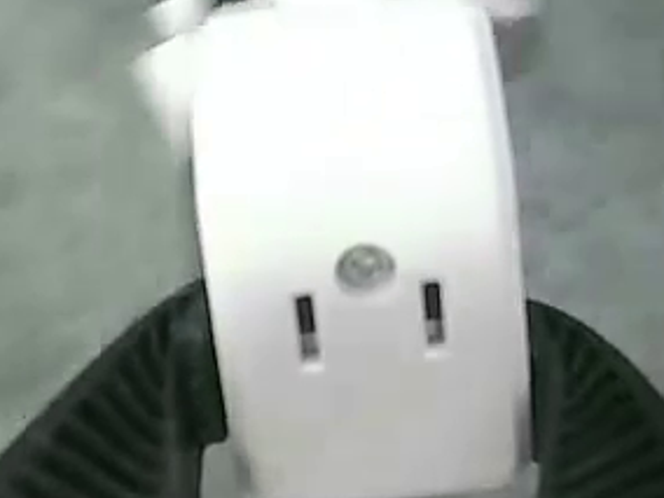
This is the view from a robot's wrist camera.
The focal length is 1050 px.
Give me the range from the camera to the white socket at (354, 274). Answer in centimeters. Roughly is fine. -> 11 cm.
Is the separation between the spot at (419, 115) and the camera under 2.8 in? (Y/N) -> N.
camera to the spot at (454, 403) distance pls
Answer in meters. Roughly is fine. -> 0.11 m.
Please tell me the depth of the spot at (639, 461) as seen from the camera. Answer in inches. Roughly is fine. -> 4 in.
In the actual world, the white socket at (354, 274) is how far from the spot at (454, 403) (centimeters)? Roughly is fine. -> 2 cm.
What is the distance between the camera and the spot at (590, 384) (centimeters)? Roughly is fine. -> 11 cm.
